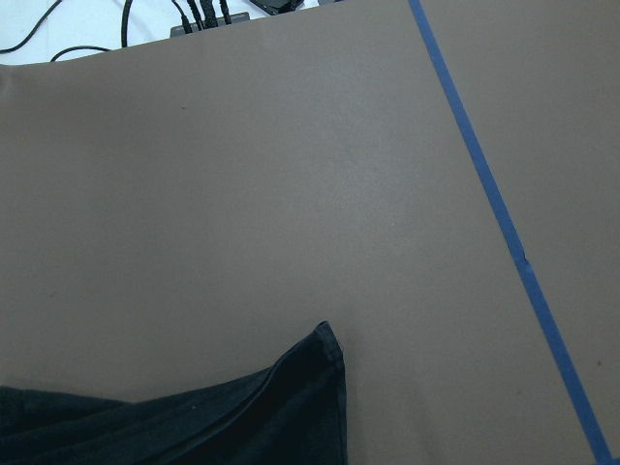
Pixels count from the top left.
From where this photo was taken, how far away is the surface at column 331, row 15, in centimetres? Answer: It's 39.9 centimetres away.
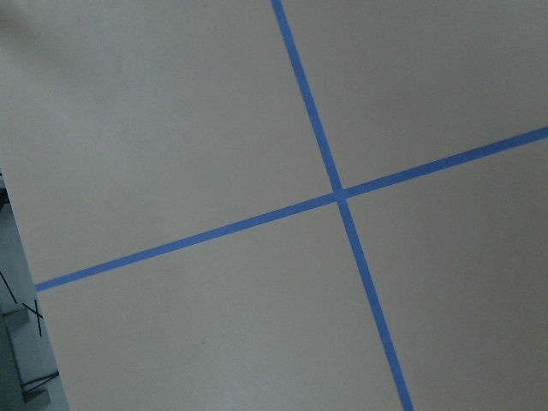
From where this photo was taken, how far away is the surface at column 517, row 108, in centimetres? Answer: It's 36.1 centimetres away.
